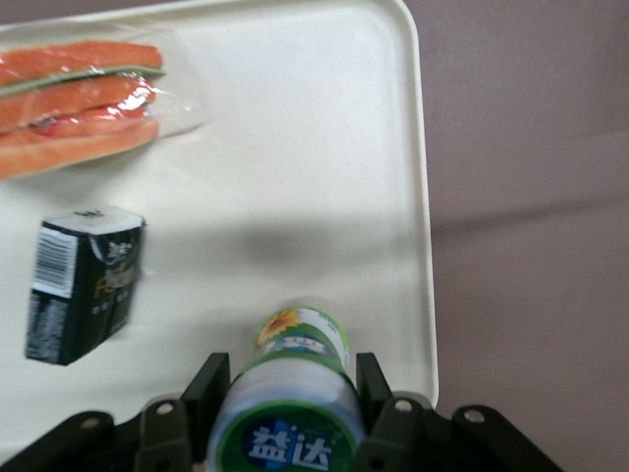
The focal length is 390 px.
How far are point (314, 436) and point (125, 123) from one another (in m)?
0.167

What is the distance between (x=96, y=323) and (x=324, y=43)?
19.5 cm

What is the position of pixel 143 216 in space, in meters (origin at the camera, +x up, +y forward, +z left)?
(0.012, 0.233, 0.103)

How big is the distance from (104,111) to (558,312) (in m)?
0.276

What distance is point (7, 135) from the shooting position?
0.147 meters

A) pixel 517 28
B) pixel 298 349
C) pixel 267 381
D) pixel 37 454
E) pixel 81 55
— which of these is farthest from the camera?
pixel 517 28

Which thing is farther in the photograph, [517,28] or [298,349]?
[517,28]

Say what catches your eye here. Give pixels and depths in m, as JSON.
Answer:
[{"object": "tray", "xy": [326, 116], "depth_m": 0.216}, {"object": "green gum", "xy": [291, 415], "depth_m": 0.117}]

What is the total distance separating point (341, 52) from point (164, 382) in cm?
23.2

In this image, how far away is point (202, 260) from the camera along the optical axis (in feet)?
0.774

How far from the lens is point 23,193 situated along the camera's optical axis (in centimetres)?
23.4

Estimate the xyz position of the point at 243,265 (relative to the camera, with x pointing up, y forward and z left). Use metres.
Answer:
(-0.018, 0.235, 0.043)

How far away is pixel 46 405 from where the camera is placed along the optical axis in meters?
0.261

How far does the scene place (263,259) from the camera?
234 mm

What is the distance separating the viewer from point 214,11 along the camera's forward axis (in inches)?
8.18

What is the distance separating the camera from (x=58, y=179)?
231mm

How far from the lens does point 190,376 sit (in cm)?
25.1

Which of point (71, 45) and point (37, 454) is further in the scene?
point (71, 45)
